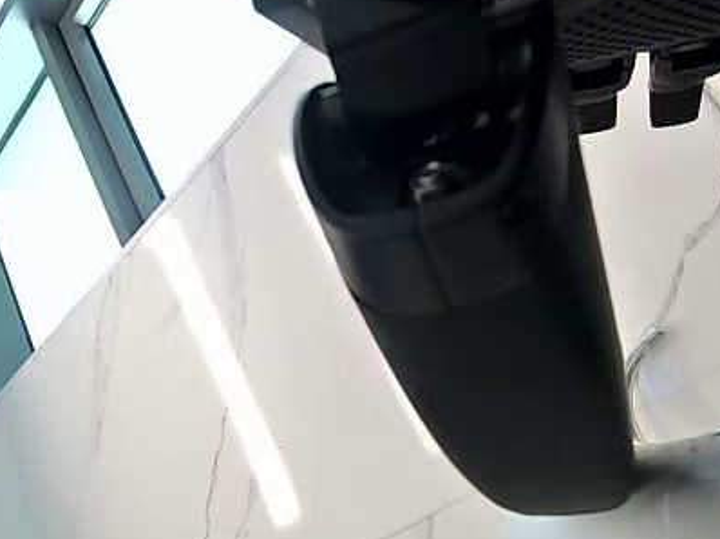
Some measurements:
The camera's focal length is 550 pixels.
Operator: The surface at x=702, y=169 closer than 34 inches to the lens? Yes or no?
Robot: yes
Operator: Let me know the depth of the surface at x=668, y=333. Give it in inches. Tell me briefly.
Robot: 21.8 inches, roughly.
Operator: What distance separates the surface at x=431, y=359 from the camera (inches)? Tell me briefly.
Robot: Looks like 2.3 inches.
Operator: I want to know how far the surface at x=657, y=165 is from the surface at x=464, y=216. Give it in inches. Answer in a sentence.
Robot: The distance is about 24.1 inches.
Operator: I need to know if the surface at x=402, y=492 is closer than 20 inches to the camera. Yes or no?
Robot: no
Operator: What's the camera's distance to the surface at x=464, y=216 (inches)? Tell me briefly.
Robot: Depth: 2.0 inches.
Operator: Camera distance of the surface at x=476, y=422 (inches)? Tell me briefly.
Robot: 2.5 inches or so.
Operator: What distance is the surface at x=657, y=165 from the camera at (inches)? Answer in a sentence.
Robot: The camera is 22.2 inches from the surface at x=657, y=165.
